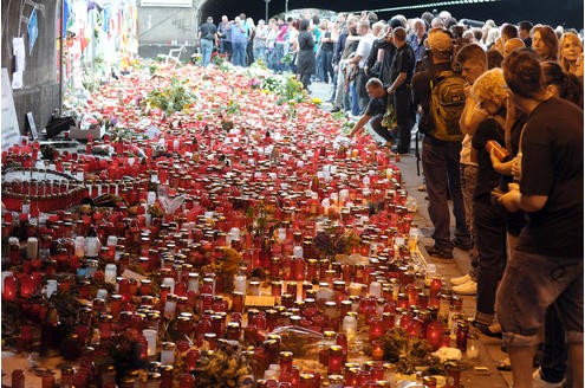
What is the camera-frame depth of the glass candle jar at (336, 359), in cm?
706.6
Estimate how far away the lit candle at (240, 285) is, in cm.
860.9
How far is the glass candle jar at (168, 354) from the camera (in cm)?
673.8
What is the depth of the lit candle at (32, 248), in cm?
915.6
